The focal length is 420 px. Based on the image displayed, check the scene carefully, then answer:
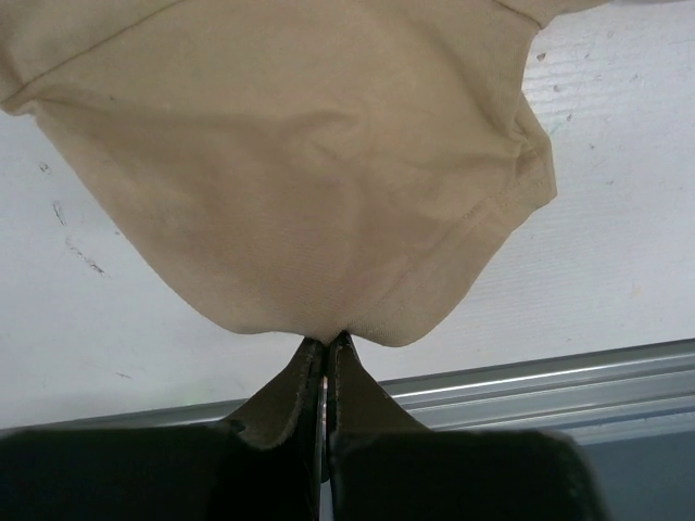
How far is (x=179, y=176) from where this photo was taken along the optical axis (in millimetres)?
184

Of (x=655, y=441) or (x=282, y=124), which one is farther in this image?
(x=655, y=441)

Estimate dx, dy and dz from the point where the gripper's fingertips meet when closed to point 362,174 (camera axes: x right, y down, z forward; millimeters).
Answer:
(12, -65, 44)

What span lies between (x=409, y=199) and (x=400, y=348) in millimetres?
105

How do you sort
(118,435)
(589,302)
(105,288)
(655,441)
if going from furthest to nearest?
(655,441)
(589,302)
(105,288)
(118,435)

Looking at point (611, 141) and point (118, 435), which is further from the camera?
point (611, 141)

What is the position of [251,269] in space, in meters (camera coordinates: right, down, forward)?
(-0.051, 0.003, 0.209)

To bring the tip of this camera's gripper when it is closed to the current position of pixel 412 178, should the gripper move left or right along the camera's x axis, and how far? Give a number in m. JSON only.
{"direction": "right", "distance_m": 0.035}

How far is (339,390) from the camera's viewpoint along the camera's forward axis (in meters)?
0.090

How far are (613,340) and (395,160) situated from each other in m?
0.196

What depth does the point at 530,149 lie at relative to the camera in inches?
7.46

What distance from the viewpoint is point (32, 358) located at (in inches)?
9.77

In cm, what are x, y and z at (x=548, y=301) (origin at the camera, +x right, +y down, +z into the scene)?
(11.5, 2.2, 24.9)

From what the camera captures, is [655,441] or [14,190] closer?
[14,190]

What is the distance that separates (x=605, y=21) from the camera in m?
0.167

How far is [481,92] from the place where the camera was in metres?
0.174

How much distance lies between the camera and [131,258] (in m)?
0.214

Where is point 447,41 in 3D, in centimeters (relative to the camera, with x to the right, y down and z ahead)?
(3.6, -8.6, 16.2)

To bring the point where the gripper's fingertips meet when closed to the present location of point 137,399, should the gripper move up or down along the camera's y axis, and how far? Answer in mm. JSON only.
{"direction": "down", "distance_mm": 65}

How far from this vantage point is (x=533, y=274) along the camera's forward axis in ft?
0.777

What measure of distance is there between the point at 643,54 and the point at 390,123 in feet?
0.359

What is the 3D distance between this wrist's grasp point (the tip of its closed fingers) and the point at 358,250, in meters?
0.073

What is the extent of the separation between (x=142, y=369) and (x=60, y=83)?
0.166m

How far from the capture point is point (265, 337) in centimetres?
25.0

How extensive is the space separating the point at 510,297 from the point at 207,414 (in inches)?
8.31

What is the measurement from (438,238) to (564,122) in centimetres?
7.7

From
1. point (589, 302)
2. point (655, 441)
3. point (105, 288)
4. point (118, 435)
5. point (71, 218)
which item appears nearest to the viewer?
point (118, 435)
